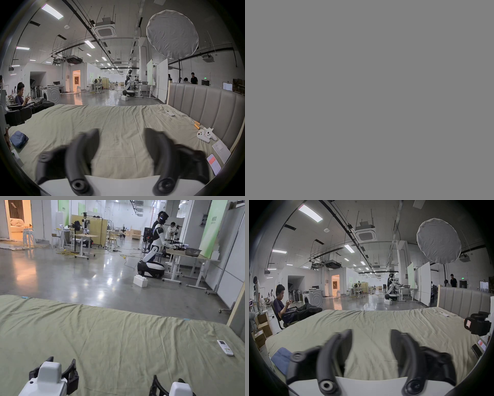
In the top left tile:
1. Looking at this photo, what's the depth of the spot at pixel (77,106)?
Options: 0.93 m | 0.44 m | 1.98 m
0.93 m
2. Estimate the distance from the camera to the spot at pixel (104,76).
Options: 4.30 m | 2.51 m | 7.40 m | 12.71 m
7.40 m
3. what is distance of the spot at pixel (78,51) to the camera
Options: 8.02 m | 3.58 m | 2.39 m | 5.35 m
5.35 m
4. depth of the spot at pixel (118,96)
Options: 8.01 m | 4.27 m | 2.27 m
4.27 m
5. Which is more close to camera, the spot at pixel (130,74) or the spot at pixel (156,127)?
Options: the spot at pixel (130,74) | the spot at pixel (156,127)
the spot at pixel (156,127)
